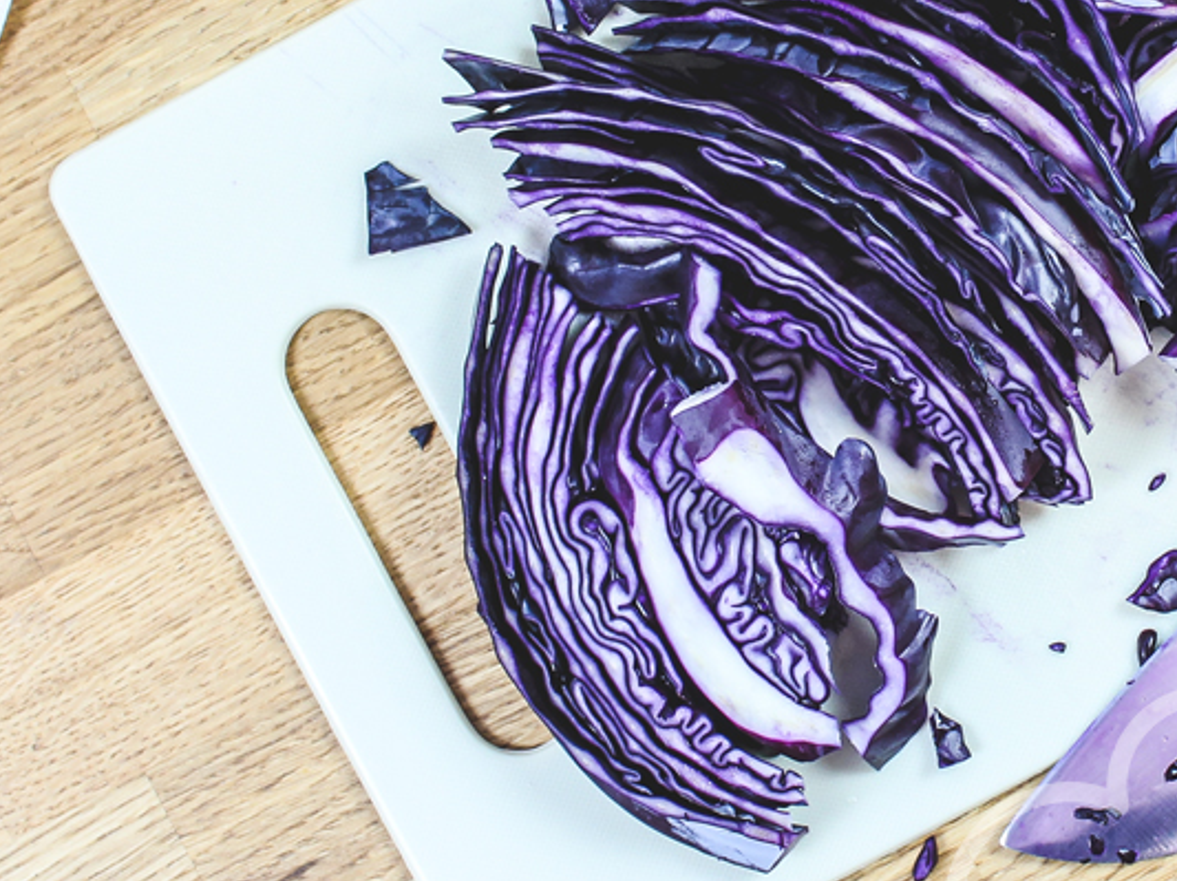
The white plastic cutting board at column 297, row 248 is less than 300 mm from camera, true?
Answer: No
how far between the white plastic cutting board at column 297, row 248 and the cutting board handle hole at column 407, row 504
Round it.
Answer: 7 cm
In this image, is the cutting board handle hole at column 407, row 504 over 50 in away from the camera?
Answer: No
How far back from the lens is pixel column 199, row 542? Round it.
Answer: 57 cm
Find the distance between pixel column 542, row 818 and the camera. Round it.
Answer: 56 cm
